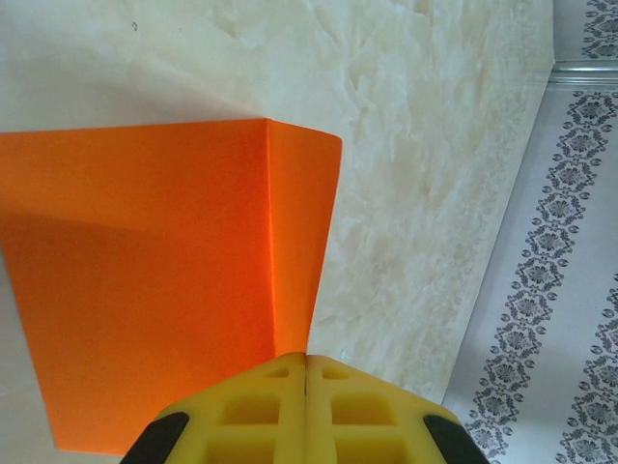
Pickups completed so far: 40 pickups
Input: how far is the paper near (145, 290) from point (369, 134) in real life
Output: 156mm
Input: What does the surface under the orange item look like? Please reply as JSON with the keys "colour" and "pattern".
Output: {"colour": "cream", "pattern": "marbled"}
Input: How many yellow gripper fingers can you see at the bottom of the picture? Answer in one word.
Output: Two
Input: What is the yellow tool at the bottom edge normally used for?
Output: It is normally used for gripping and picking things up.
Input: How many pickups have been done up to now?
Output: So far, 40 pickups have been completed.
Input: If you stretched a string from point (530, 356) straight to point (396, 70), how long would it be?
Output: 603mm
